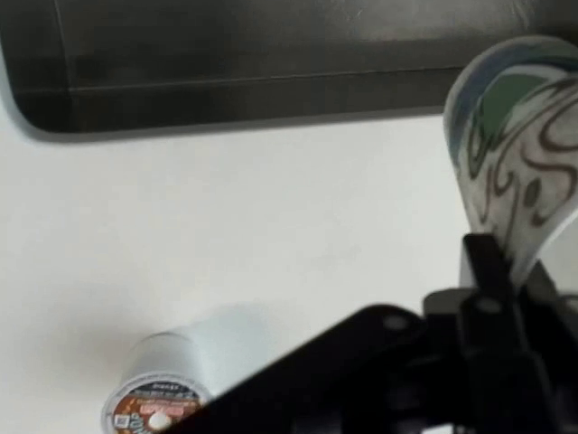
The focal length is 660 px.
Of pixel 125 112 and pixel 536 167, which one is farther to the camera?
pixel 125 112

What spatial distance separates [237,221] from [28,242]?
0.311ft

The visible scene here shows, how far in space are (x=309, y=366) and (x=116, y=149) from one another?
0.743 ft

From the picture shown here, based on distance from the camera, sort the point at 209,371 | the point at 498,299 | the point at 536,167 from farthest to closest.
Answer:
the point at 209,371 → the point at 536,167 → the point at 498,299

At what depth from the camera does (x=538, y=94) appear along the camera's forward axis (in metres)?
0.172

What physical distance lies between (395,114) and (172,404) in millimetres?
171

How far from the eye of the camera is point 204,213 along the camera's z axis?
0.327 meters

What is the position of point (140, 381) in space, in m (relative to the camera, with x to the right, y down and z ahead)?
(-0.064, 0.072, 0.302)

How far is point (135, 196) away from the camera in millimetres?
320

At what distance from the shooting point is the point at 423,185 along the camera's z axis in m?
0.335

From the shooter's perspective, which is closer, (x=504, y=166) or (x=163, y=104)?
(x=504, y=166)

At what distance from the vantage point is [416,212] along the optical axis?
1.115 ft

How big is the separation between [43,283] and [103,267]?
28mm

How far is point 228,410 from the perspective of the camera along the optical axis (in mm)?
98

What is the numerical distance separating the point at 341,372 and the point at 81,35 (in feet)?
0.813

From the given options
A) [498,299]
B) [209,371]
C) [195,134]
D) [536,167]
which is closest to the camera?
[498,299]

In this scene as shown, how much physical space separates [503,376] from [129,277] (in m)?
0.262

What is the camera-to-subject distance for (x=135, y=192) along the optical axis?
31.9 cm

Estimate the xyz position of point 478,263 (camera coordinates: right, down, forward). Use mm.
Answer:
(42, 10, 145)

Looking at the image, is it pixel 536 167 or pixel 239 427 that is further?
pixel 536 167

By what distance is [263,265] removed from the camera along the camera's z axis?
0.340m

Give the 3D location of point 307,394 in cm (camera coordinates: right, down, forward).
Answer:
(0.3, 2.7, 10.0)

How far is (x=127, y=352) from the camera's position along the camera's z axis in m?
0.349
